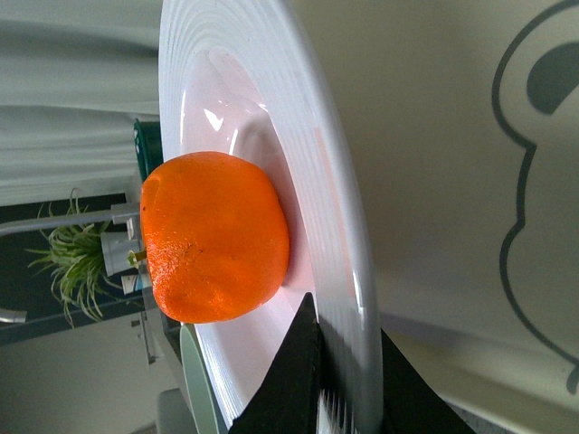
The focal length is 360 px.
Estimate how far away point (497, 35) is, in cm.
9.4
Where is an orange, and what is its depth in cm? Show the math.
Pixel: (215, 237)
Endpoints: (202, 152), (229, 318)
Span in the image = sqrt((229 - 202)**2 + (318 - 152)**2) = 168 px
Actual span ~ 6.9 cm
Distance from the camera = focal length * actual span / span in the image = 360 * 6.9 / 168 = 14.8 cm
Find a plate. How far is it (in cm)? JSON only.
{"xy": [244, 94], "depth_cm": 15.6}
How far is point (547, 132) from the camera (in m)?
0.09
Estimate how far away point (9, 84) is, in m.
0.40
